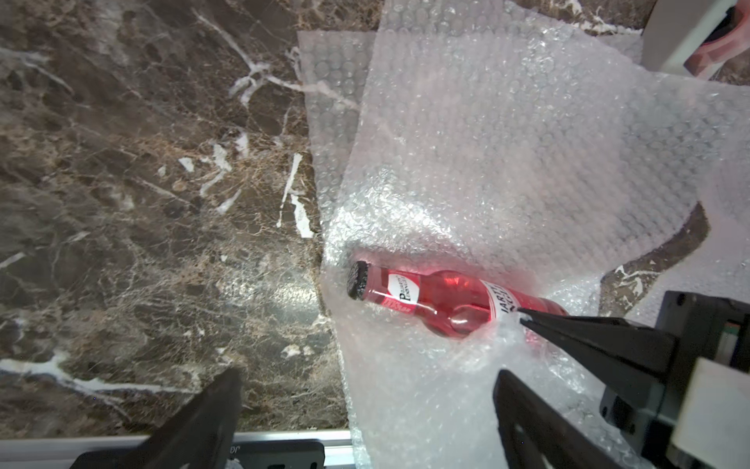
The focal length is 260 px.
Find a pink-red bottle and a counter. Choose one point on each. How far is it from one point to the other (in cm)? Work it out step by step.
Pink-red bottle: at (439, 300), depth ~ 20.4 cm
Counter: at (121, 203), depth ~ 17.9 cm
Offset across the image ~ 23.4 cm
Depth offset = 20.4 - 17.9 = 2.5 cm
Distance = sqrt(offset across the image**2 + depth offset**2) = sqrt(23.4**2 + 2.5**2) = 23.5 cm
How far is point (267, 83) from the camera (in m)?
0.186
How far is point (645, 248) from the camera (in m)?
0.313
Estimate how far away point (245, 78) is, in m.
0.182
